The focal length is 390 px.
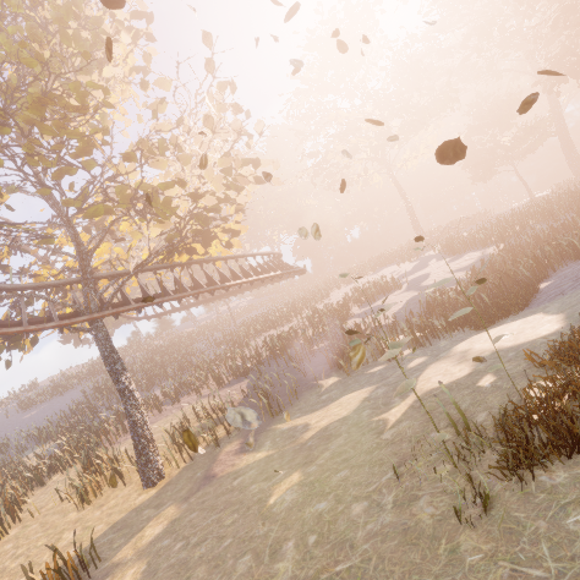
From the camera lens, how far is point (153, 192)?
13.0 m

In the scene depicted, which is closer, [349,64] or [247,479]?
[247,479]

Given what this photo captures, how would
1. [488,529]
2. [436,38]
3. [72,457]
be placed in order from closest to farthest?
[488,529] < [72,457] < [436,38]

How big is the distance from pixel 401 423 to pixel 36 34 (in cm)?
1708

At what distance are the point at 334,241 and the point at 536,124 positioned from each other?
41.4 m

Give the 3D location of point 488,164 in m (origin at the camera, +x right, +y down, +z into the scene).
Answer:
(22.49, -14.20, 41.99)

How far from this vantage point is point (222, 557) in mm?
7083

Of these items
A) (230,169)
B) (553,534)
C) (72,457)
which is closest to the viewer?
(553,534)

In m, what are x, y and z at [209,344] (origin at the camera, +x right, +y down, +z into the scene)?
(-8.29, 5.63, 42.37)

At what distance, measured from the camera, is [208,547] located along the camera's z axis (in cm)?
784

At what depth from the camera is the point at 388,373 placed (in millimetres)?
13625

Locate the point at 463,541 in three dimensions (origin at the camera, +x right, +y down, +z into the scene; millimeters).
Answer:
(1878, 2701, 4204)

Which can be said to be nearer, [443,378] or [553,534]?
[553,534]

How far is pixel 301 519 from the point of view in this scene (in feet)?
22.0

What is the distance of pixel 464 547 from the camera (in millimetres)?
4120

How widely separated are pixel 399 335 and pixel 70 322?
526 inches

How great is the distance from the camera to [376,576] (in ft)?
14.7

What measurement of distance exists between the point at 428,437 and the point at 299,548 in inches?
110

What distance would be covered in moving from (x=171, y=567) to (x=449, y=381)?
6.97 m

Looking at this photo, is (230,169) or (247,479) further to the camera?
(230,169)

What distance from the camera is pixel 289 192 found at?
76472 mm

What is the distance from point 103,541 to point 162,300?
332 inches

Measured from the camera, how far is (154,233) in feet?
51.7
